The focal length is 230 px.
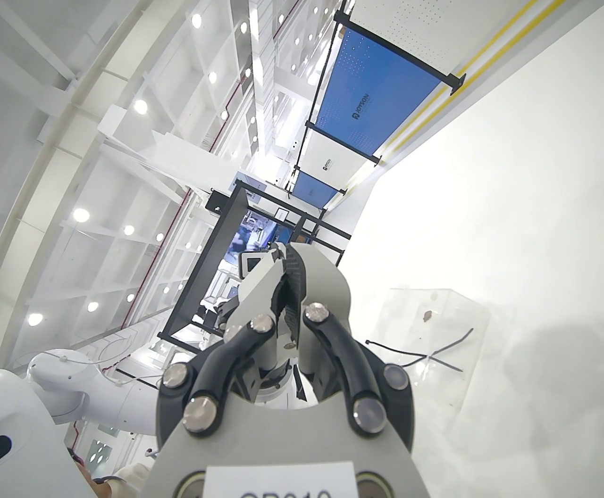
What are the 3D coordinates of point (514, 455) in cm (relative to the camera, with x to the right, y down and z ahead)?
(14.1, 13.0, 12.9)

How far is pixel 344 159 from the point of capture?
2.897 meters

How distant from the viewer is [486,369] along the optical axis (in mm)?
173

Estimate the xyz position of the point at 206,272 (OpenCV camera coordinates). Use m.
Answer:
(-0.422, 0.113, 1.108)

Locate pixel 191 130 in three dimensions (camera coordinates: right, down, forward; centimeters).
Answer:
(-195.1, -226.1, 426.4)

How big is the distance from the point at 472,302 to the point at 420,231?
0.160m

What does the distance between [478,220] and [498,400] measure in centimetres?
17.9

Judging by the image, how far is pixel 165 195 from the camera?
13.572 ft

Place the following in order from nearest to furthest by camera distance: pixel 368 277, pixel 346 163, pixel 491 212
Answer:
pixel 491 212 < pixel 368 277 < pixel 346 163

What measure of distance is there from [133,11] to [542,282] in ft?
13.709

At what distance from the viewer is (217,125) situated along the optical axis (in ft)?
15.942

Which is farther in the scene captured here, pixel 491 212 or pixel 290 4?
pixel 290 4

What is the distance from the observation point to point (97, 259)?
330.9cm

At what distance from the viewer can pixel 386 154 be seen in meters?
2.635

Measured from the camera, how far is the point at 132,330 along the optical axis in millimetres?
4236

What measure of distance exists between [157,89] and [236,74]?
2.103 metres

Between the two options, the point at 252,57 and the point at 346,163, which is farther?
the point at 252,57

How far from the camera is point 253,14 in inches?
143.34

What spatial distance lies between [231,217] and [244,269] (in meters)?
0.873

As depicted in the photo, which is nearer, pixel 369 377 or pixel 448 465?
pixel 369 377

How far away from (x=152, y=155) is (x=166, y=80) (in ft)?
3.792

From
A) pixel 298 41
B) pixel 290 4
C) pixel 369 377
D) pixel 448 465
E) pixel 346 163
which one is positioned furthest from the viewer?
pixel 298 41

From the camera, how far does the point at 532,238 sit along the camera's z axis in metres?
0.181
